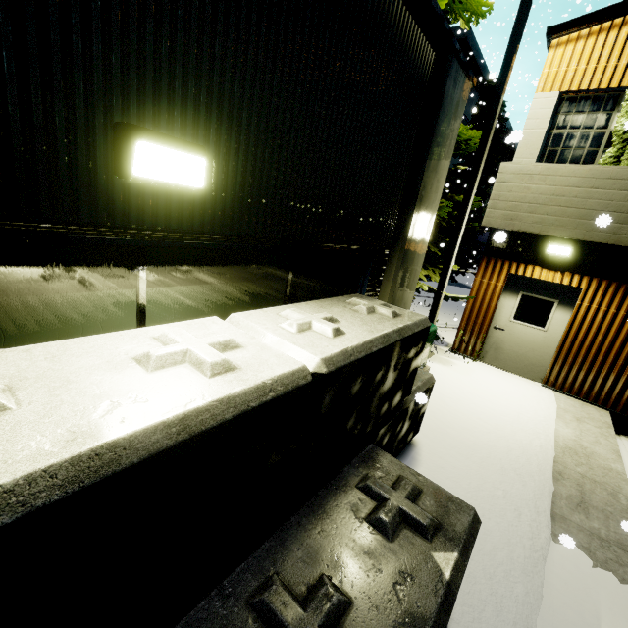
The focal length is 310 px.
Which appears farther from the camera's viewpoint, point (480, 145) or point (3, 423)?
point (480, 145)

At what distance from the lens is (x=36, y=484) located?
2.85 ft

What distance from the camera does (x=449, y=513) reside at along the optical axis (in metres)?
2.20

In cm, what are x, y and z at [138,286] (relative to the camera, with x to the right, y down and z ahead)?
(-120, -19, 216)

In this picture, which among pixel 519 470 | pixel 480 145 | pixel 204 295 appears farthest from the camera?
pixel 480 145

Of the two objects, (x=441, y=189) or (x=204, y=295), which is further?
(x=441, y=189)

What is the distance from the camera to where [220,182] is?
2.26m

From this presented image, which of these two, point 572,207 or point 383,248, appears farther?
point 572,207

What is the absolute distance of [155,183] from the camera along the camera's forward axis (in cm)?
184

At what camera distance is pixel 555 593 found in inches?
116

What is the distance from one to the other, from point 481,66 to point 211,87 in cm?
3007

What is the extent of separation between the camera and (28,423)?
103 cm

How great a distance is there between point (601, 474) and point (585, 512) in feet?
4.12

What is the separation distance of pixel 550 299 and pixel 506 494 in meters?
5.57

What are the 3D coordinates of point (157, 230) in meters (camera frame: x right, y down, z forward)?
(-1.01, -0.54, 2.03)

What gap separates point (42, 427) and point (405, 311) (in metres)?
3.02

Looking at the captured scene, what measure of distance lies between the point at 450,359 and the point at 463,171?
58.2 feet

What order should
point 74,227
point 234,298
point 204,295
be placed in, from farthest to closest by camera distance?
point 234,298
point 204,295
point 74,227

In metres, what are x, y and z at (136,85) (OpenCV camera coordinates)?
(-0.97, -1.24, 1.71)

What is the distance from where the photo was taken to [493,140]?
65.9 feet

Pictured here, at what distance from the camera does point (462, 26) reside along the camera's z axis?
7637 millimetres

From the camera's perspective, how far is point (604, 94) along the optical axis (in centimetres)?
658

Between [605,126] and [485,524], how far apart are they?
8250 millimetres
